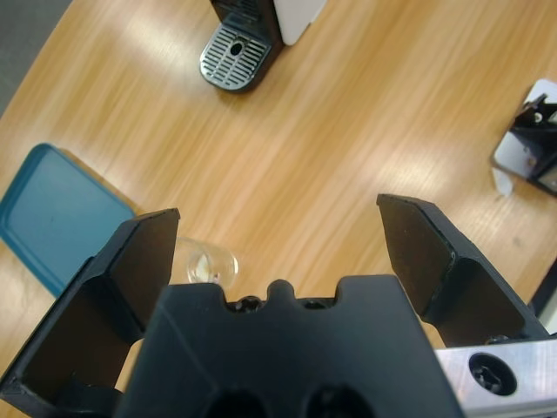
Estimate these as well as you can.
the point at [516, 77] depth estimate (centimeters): 28
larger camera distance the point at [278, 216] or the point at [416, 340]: point at [278, 216]
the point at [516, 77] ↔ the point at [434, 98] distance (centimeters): 9
